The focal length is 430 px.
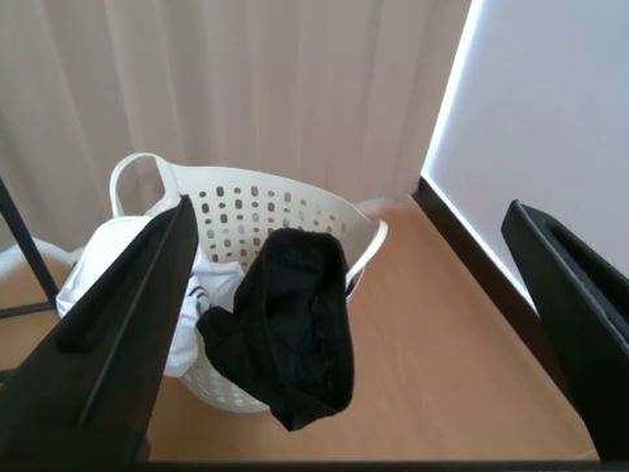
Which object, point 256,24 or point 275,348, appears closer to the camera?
point 275,348

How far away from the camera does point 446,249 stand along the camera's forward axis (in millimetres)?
1195

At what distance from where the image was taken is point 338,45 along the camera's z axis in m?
0.969

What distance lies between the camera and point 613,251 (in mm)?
746

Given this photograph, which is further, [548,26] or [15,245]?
[15,245]

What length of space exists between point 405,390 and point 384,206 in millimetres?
610

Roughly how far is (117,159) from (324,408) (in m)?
0.795

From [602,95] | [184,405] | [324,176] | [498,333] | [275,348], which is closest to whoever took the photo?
[275,348]

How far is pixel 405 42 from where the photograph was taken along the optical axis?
100.9 cm

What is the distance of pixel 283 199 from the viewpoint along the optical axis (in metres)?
0.884

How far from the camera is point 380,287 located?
108.5 centimetres

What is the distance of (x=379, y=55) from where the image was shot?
3.320ft

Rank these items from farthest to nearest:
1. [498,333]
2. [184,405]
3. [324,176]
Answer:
[324,176] > [498,333] > [184,405]

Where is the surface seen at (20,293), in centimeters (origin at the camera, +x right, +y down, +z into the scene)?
(-69.7, 13.5, 102.1)

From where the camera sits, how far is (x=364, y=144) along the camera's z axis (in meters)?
1.189

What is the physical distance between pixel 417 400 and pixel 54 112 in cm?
97.0

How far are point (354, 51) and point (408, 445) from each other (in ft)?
2.781

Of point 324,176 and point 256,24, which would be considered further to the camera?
point 324,176

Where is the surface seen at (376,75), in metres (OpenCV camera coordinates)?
(0.155, -0.394, 1.046)

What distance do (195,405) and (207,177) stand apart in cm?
44.9

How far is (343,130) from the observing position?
113.4 centimetres

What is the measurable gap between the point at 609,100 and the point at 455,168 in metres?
0.487

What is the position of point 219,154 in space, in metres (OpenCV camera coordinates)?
(-0.231, -0.201, 1.057)
